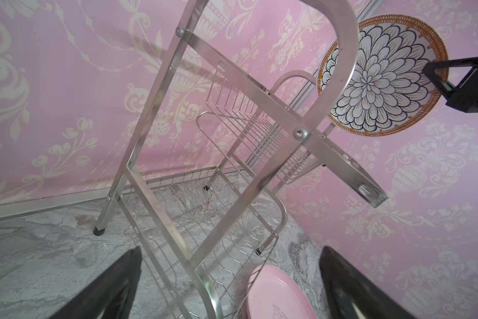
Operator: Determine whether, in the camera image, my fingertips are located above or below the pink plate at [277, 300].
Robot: above
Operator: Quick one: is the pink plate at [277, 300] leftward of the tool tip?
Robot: nope
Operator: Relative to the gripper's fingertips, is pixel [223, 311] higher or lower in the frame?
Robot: lower
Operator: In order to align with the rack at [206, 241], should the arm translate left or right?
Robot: left
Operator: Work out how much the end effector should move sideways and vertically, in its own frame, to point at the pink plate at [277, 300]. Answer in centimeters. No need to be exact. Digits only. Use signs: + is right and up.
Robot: 11, -39
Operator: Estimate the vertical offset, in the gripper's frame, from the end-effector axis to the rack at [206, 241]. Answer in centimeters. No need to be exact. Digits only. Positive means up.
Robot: -9
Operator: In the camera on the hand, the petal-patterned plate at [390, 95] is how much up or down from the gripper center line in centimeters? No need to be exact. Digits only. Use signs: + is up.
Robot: 2
